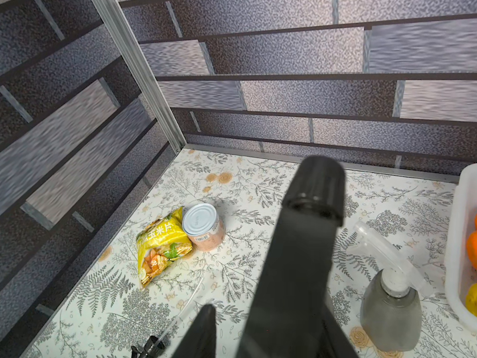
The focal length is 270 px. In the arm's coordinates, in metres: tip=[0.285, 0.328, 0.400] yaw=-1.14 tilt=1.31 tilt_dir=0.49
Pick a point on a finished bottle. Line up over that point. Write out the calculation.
Finished bottle: at (391, 309)
Where the gripper would land: below the image
Gap right in the image ≈ 0.100 m
Gap up in the image ≈ 0.096 m
Image right, in the arm's axes = (cos(yaw), sin(yaw)) = (cos(-1.14), sin(-1.14)) = (0.418, -0.909)
Image up, in the arm's axes = (-sin(yaw), cos(yaw)) = (0.909, 0.418)
Move = gap right * image right + gap up * image up = 0.100 * (0.418, -0.909) + 0.096 * (0.909, 0.418) = (0.129, -0.051) m
Goal = tip + move = (0.285, 0.328) + (0.129, -0.051) = (0.414, 0.277) m
Length of the move = sqrt(0.129^2 + (-0.051)^2) = 0.139 m
Lined up before moving (within 0.02 m)? 0.139 >= 0.02, so no
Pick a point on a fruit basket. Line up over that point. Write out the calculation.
Fruit basket: at (462, 256)
Where the gripper would land: below the image
Gap right in the image ≈ 0.223 m
Gap up in the image ≈ 0.166 m
Image right, in the arm's axes = (cos(yaw), sin(yaw)) = (cos(-1.14), sin(-1.14)) = (0.418, -0.909)
Image up, in the arm's axes = (-sin(yaw), cos(yaw)) = (0.909, 0.418)
Move = gap right * image right + gap up * image up = 0.223 * (0.418, -0.909) + 0.166 * (0.909, 0.418) = (0.244, -0.133) m
Goal = tip + move = (0.285, 0.328) + (0.244, -0.133) = (0.529, 0.195) m
Length of the move = sqrt(0.244^2 + (-0.133)^2) = 0.278 m
Lined up before moving (within 0.02 m)? 0.278 >= 0.02, so no
